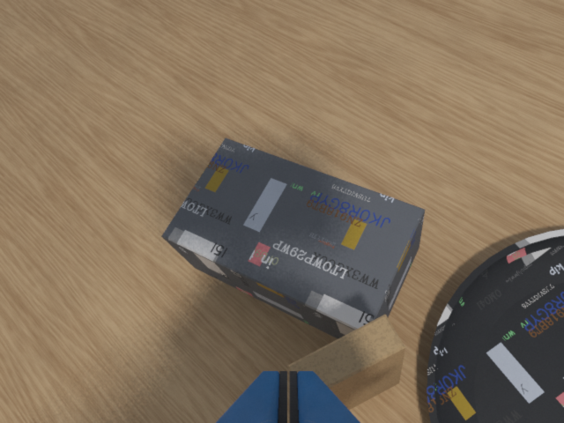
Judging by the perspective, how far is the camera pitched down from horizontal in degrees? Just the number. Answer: 61
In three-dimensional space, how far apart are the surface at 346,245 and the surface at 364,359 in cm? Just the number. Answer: 7.9
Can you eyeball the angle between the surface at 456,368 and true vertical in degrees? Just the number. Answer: 64
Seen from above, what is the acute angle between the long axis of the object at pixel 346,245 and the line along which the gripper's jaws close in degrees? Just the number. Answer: 28
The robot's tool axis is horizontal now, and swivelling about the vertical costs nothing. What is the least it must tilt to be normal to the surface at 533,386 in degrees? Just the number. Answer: 90
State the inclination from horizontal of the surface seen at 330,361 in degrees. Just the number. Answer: 0
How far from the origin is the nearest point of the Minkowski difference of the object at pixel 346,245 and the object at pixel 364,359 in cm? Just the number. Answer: 0.6
